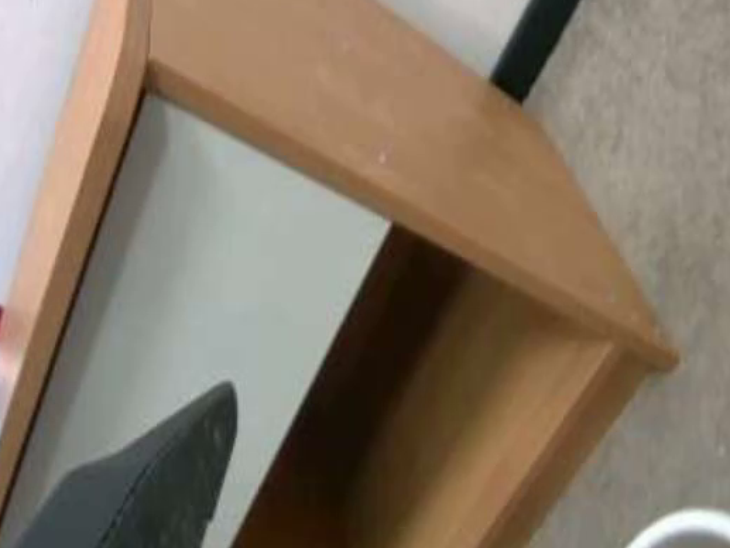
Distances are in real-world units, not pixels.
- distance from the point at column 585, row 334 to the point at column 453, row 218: 0.180 m.
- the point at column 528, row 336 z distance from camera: 0.615 m.
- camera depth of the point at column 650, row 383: 0.569 m.
